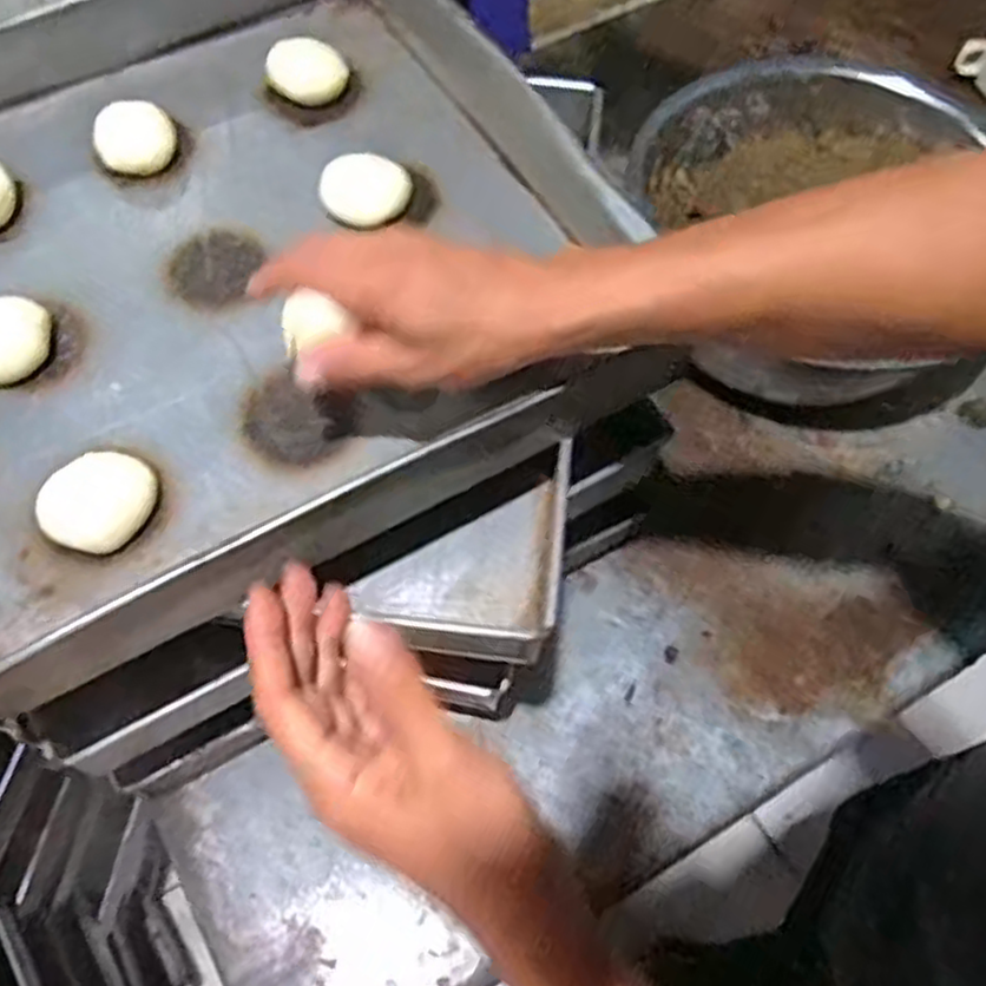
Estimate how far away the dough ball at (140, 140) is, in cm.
60.6
